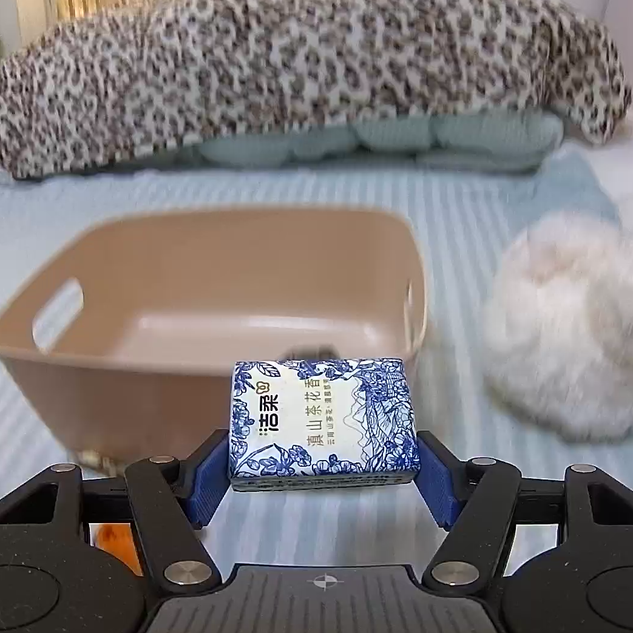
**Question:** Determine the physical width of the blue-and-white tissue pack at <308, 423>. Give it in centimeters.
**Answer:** The blue-and-white tissue pack at <308, 423>: about 6 centimeters.

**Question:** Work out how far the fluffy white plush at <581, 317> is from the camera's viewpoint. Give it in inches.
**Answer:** Roughly 11 inches.

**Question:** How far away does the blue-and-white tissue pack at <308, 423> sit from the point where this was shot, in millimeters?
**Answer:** 133 millimeters or so.

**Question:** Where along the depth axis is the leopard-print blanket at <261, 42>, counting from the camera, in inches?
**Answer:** The depth is 25 inches.

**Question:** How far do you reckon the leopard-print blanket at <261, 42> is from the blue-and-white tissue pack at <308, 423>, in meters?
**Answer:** About 0.71 meters.

